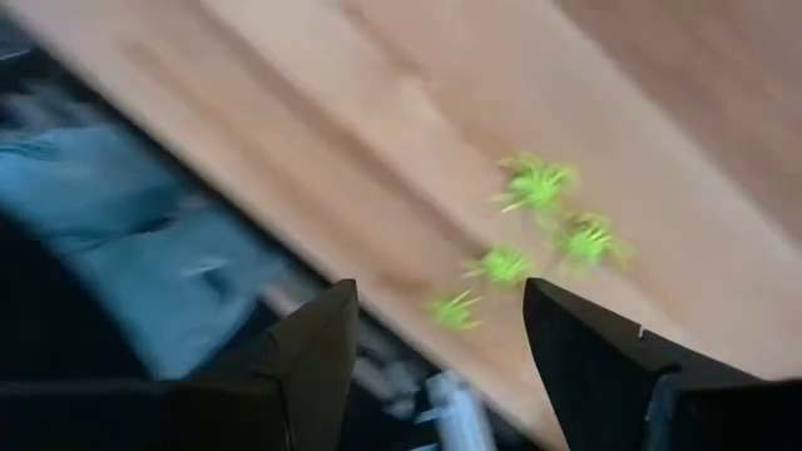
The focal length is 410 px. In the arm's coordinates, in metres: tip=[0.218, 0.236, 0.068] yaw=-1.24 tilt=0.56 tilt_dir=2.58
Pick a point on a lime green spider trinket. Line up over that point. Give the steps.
Lime green spider trinket: at (589, 244)
Going straight down, the gripper lands at: (516, 167)
Offset right in the image ≈ 0.035 m
Offset up in the image ≈ -0.028 m
Image right, in the arm's axes = (cos(yaw), sin(yaw)) = (cos(-1.24), sin(-1.24)) = (0.325, -0.946)
Image up, in the arm's axes = (-sin(yaw), cos(yaw)) = (0.946, 0.325)
Move = offset right × image right + offset up × image up = 0.035 × (0.325, -0.946) + (-0.028) × (0.946, 0.325) = (-0.015, -0.042) m
Goal = tip + move = (0.218, 0.236) + (-0.015, -0.042) = (0.203, 0.194) m
Distance to move = √((-0.015)² + (-0.042)²) = 0.045 m
Lined up already (within 0.02 m)? 0.045 ≥ 0.02, so no
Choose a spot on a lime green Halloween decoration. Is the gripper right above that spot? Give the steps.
Lime green Halloween decoration: at (453, 312)
Going straight down, the gripper lands at: (516, 167)
Offset right in the image ≈ -0.019 m
Offset up in the image ≈ -0.097 m
Image right, in the arm's axes = (cos(yaw), sin(yaw)) = (cos(-1.24), sin(-1.24)) = (0.325, -0.946)
Image up, in the arm's axes = (-sin(yaw), cos(yaw)) = (0.946, 0.325)
Move = offset right × image right + offset up × image up = -0.019 × (0.325, -0.946) + (-0.097) × (0.946, 0.325) = (-0.098, -0.014) m
Goal = tip + move = (0.218, 0.236) + (-0.098, -0.014) = (0.120, 0.222) m
Distance to move = √((-0.098)² + (-0.014)²) = 0.099 m
Lined up (within 0.02 m)? 0.099 ≥ 0.02, so no
